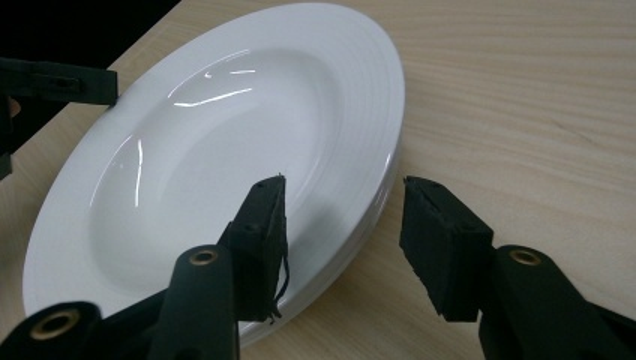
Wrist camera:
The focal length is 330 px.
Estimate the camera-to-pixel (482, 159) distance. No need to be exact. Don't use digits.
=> Sixteen centimetres
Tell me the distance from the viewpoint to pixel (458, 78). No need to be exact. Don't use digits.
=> Twenty centimetres
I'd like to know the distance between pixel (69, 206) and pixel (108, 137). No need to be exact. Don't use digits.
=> Five centimetres
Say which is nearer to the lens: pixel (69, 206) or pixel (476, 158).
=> Pixel (476, 158)
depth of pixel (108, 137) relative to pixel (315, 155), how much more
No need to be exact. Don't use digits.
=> Four centimetres
